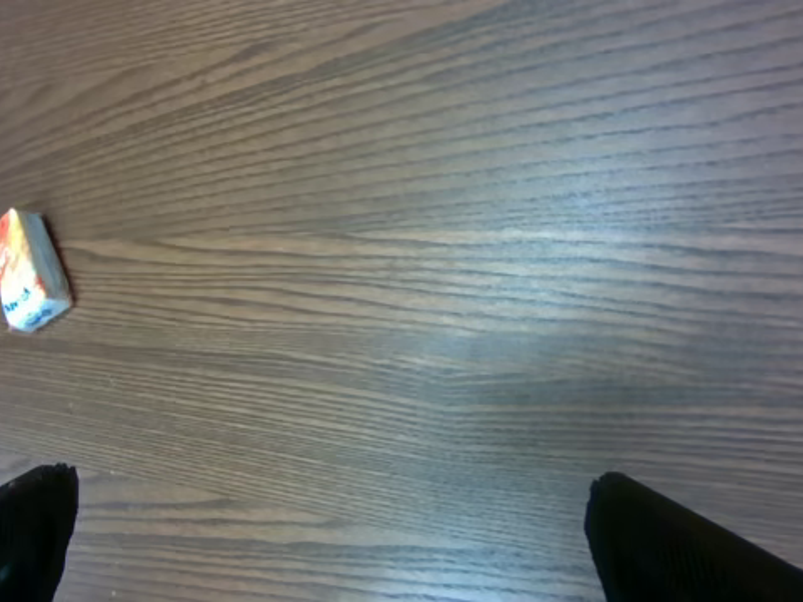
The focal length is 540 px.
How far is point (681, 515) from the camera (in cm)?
7.2
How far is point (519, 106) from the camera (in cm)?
27.5
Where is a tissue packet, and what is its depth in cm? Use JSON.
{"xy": [14, 248], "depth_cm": 38.3}
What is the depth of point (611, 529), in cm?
8.7
